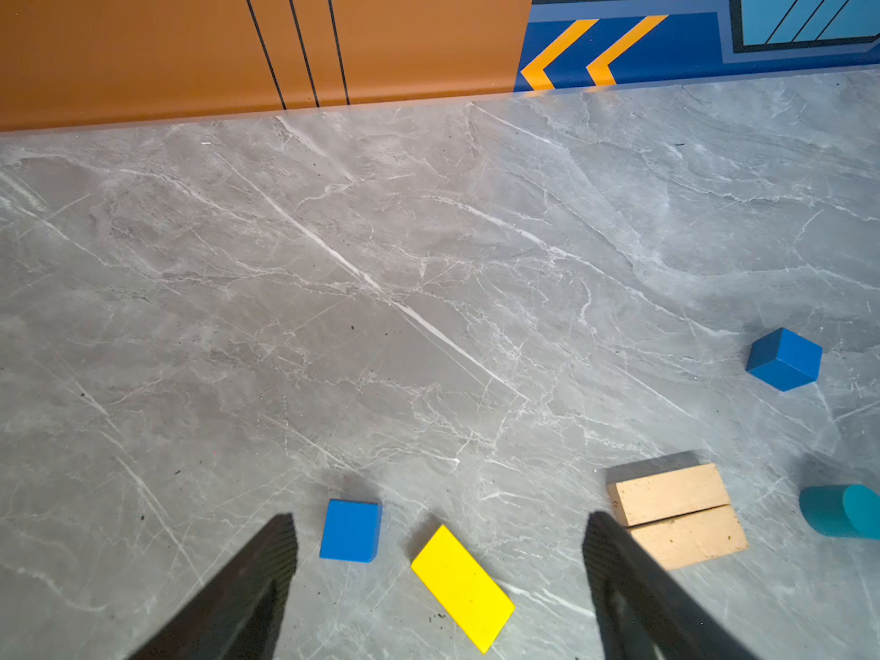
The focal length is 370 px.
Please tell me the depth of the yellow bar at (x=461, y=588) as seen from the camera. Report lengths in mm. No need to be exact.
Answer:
around 222 mm
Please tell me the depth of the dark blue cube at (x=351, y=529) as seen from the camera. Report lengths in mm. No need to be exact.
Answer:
around 220 mm
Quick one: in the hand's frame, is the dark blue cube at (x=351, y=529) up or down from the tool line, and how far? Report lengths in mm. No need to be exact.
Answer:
113 mm down
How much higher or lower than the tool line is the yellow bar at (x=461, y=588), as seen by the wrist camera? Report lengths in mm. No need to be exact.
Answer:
145 mm down
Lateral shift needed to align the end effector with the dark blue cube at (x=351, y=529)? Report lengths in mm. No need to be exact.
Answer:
52 mm left
